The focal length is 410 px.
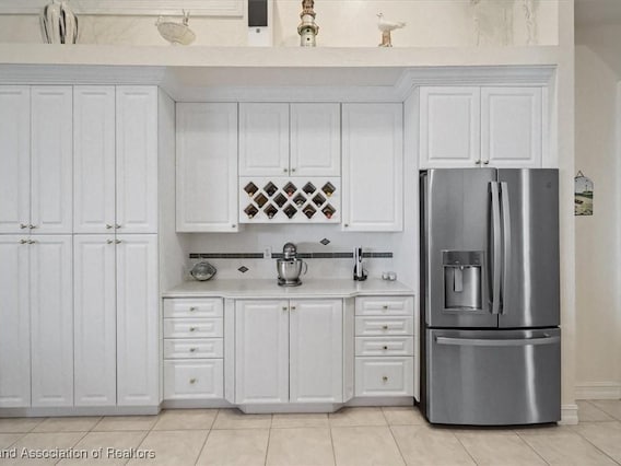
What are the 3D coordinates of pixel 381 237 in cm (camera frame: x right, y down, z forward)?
(63, 4, 369)

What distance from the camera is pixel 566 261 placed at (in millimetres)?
2880

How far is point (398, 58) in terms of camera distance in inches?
112

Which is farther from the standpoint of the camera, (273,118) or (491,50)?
(273,118)

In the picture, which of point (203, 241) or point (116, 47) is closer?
point (116, 47)

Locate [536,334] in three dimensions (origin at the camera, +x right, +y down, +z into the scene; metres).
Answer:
(1.51, 0.68, 2.78)

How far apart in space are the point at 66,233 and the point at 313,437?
2182mm

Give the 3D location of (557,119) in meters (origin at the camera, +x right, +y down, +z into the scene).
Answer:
(1.70, -0.78, 2.88)

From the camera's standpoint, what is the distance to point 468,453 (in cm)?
249

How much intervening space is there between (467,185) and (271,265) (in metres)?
1.78

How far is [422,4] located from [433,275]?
228cm

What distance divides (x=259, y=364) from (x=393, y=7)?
9.99 ft

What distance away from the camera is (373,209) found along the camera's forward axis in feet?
11.2

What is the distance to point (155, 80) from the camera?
9.54 ft

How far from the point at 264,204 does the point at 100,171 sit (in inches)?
48.4

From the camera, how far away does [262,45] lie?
3.10 m

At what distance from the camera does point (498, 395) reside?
2750 millimetres

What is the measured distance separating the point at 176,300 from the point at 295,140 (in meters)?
1.56

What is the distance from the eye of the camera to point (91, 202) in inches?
114

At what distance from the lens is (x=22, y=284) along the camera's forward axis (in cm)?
286

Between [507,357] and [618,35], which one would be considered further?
[618,35]
